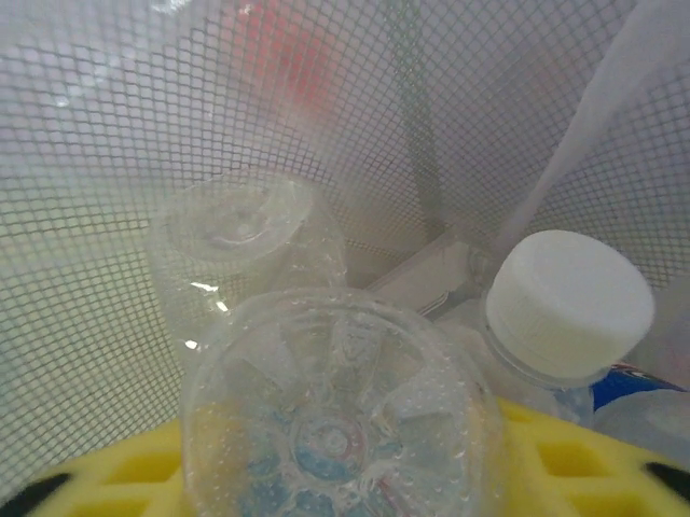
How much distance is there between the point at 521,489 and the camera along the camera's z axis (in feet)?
0.19

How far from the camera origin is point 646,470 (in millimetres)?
61

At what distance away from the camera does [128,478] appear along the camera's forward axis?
68 mm

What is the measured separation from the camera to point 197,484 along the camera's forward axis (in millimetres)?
61

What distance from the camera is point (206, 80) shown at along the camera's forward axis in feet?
0.94

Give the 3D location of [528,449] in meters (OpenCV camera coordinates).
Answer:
(0.030, 0.031, 0.068)

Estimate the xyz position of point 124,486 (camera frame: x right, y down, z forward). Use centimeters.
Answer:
(-3.3, 3.3, 6.1)

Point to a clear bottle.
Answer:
(340,431)

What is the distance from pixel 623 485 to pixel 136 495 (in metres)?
0.07

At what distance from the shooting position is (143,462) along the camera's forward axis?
0.07m

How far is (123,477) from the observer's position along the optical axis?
66 mm

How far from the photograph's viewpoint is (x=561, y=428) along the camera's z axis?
7.4 centimetres
